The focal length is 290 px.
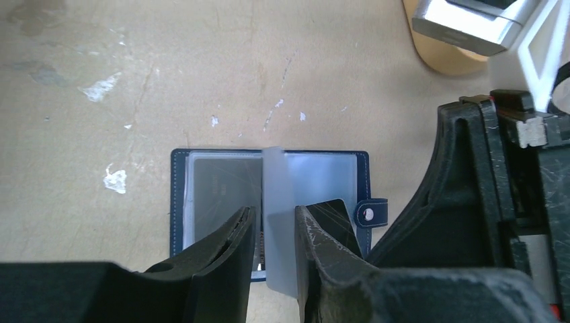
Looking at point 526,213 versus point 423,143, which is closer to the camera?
point 526,213

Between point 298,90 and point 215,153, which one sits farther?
point 298,90

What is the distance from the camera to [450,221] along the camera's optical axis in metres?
0.134

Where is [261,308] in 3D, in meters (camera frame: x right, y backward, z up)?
(-0.022, -0.228, -0.114)

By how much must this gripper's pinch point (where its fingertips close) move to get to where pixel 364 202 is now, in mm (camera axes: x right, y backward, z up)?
(68, -84, -6)

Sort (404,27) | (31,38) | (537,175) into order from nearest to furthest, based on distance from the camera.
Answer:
1. (537,175)
2. (31,38)
3. (404,27)

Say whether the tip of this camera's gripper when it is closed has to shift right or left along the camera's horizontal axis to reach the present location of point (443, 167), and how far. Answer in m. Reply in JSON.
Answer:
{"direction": "right", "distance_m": 0.074}

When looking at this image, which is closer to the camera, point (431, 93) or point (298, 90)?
point (298, 90)

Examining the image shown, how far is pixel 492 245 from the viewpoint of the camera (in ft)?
0.383

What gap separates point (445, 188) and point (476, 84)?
20.1 cm

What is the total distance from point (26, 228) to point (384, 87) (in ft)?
0.974

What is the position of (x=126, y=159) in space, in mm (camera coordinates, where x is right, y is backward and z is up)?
(-122, -215, 4)

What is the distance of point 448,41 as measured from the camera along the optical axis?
0.129 meters

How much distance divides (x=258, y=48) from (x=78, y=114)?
0.144m

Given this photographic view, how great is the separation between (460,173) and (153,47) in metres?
0.225

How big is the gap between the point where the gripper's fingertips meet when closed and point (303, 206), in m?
0.015

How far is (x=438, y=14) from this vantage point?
0.388 ft

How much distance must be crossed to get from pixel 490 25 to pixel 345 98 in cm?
14.1

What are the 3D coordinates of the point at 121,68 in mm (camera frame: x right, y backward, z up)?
(-127, -217, 73)

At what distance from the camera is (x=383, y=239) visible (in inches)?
6.40

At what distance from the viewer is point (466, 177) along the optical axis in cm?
12.2

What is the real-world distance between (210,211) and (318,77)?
0.459 feet

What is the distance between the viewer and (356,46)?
251 mm

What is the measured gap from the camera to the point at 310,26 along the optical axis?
9.64 inches

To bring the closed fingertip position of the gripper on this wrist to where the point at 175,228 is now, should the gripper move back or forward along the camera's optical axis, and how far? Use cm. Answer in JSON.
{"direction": "forward", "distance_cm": 7.0}

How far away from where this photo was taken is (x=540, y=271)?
0.106 m

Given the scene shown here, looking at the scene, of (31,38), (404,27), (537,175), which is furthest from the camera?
(404,27)
